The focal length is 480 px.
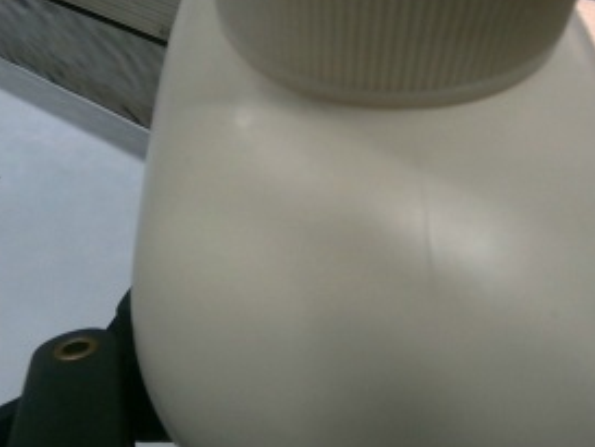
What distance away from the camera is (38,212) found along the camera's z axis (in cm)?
26.0

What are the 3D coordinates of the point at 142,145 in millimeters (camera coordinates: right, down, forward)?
(-91, -46, 282)

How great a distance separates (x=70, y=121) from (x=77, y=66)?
0.123 feet

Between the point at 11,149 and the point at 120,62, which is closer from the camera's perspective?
the point at 120,62

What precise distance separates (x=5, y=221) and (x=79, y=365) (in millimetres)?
225

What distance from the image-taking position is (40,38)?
271mm

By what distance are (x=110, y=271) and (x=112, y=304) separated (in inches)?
0.71

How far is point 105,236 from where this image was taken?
0.25m

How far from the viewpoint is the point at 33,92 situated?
31.0 cm

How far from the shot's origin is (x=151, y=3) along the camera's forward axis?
1.162 ft

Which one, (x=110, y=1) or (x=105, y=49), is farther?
(x=110, y=1)

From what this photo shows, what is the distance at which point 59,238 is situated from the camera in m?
0.25

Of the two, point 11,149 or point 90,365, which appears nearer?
point 90,365

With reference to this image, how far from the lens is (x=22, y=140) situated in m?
0.29

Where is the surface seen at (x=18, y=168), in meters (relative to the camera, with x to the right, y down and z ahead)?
(-0.161, -0.032, 0.276)

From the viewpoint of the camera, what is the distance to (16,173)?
0.902ft

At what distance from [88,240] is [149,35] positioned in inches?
4.27
